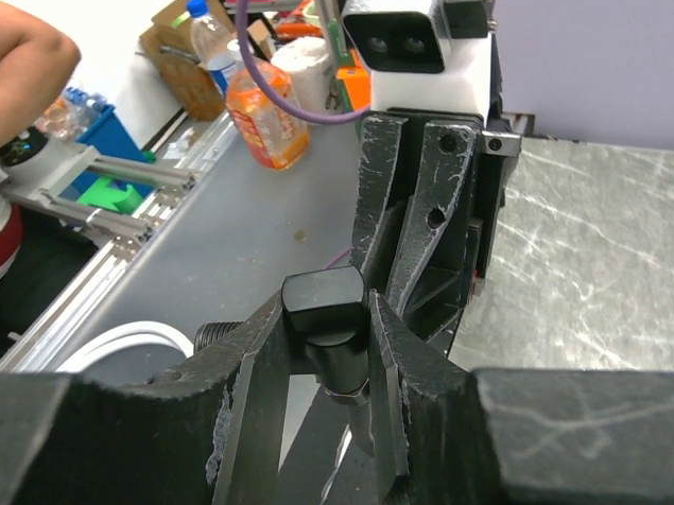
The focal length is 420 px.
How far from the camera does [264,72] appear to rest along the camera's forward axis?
61.4cm

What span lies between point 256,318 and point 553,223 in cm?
51.2

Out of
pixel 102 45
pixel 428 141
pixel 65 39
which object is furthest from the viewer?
pixel 102 45

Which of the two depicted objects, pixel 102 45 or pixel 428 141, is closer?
pixel 428 141

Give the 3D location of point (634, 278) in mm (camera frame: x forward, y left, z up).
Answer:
(456, -333, -29)

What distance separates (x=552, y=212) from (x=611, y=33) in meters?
0.232

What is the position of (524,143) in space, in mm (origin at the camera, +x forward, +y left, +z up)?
(620, -284, 164)

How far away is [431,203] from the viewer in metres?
0.183

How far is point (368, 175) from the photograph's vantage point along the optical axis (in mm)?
199

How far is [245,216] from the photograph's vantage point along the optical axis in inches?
26.20

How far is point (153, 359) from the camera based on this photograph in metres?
0.541

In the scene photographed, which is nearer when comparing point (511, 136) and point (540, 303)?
point (511, 136)

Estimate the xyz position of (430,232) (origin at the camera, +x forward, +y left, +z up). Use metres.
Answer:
(0.181, -0.041, 0.009)

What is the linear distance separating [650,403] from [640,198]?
60.6cm

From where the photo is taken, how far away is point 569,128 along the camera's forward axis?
626 millimetres

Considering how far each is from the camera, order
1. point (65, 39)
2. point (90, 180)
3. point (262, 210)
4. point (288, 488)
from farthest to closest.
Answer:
point (90, 180) → point (65, 39) → point (262, 210) → point (288, 488)

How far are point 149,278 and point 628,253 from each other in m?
0.651

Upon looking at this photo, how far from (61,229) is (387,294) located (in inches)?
38.09

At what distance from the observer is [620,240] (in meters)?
0.489

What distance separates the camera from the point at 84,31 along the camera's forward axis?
1.940 meters

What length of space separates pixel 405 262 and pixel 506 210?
427mm

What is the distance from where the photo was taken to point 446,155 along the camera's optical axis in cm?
17.9

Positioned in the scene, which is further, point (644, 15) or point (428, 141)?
point (644, 15)
